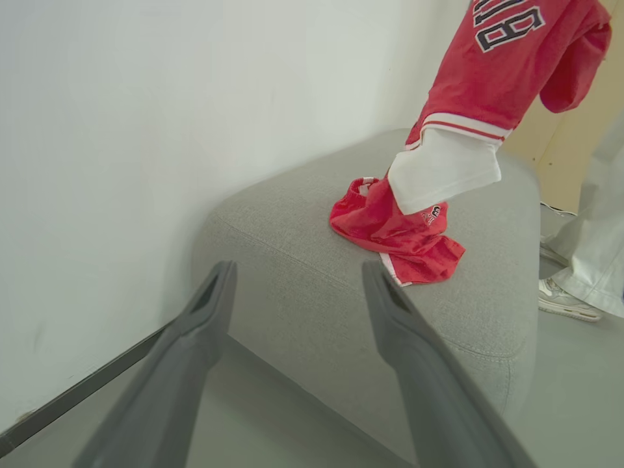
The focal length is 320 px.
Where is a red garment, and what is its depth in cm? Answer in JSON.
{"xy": [420, 254], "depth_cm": 43.6}
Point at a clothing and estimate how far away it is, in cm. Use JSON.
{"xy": [590, 241], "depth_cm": 85.2}
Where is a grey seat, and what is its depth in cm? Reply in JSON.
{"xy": [301, 319], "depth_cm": 46.7}
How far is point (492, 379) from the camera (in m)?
0.365
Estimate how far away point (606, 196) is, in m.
0.851
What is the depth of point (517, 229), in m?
0.600
